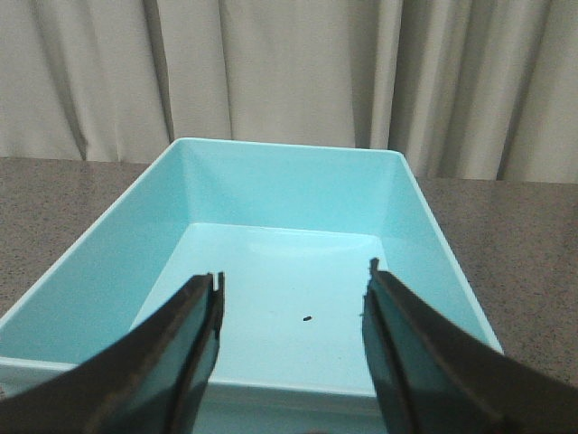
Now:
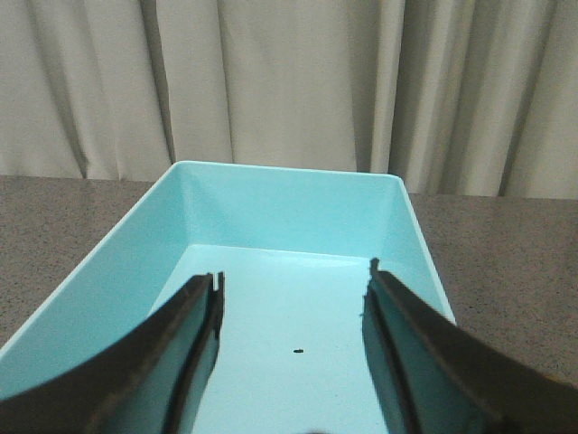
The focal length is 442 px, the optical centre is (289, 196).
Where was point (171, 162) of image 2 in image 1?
[170, 144]
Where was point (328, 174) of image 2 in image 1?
[328, 151]
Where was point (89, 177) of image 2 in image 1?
[88, 158]
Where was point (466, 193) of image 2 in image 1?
[465, 176]
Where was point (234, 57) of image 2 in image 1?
[234, 38]
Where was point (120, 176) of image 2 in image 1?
[120, 157]
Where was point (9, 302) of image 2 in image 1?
[9, 273]
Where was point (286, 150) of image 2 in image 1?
[286, 133]
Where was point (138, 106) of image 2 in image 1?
[138, 87]
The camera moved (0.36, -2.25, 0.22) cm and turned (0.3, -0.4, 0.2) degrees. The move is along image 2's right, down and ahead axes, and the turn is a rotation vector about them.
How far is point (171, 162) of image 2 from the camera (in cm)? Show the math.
Match in image 1: (170, 144)
Lens distortion: small
Without the rotation = (170, 144) rotated by (-0.3, 0.4, -0.2) degrees = (173, 147)
Parallax in y = 147 - 162 = -15 px
Pixels from centre = 147 - 196 = -49 px
Depth = (focal length * move down - pixels from centre * move ahead) / parallax = (442 * (-2.25) - (-49) * 0.22) / (-15) = (-994.5 - (-10.78)) / (-15) = -983.72 / (-15) = 65.6 cm
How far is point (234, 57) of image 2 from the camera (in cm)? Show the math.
Match in image 1: (234, 38)
Lens distortion: small
Without the rotation = (234, 38) rotated by (-0.3, 0.4, -0.2) degrees = (237, 41)
Parallax in y = 41 - 57 = -16 px
Pixels from centre = 41 - 196 = -155 px
Depth = (focal length * move down - pixels from centre * move ahead) / parallax = (442 * (-2.25) - (-155) * 0.22) / (-16) = (-994.5 - (-34.1)) / (-16) = -960.4 / (-16) = 60.0 cm
